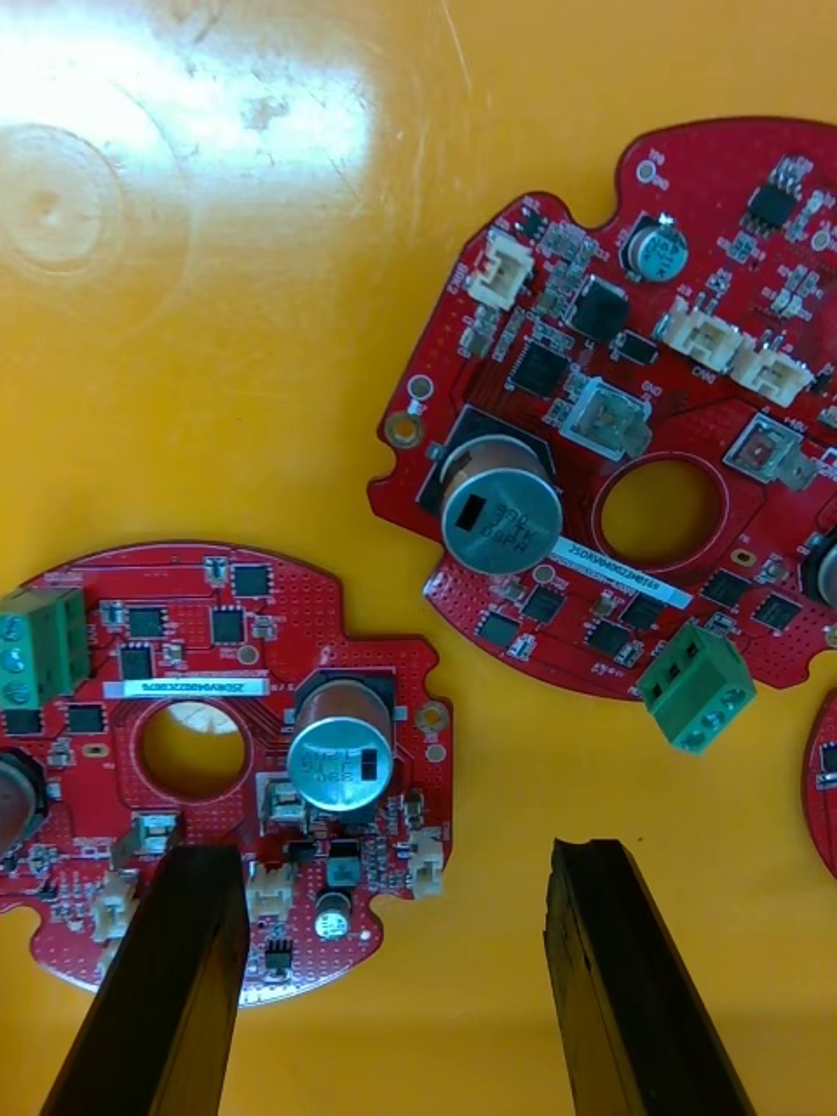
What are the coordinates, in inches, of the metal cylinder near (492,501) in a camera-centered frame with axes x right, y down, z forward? (0.5, -0.2, 3.5)
